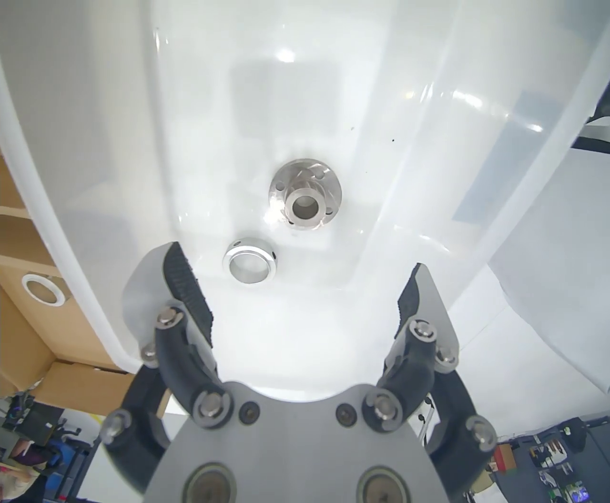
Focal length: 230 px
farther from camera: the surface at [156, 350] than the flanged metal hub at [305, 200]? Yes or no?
No
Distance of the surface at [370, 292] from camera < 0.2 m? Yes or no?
No
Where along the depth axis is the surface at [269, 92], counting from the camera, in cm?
Maybe 14.2 cm.
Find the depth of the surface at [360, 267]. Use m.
It's roughly 0.226 m from the lens.
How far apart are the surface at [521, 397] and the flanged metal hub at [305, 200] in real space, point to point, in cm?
Somewhere around 383.0 cm.
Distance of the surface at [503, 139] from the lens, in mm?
Estimated at 152 mm.
